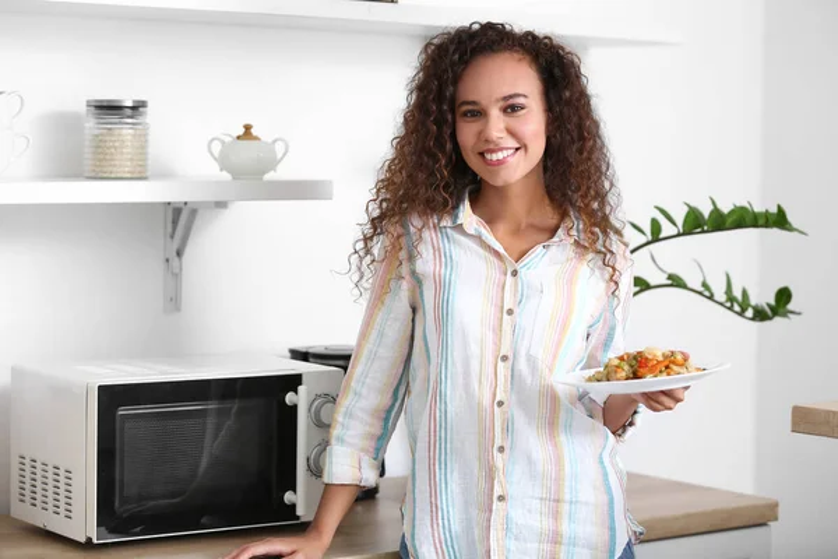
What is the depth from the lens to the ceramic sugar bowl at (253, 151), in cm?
230.3
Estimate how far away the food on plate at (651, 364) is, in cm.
184.2
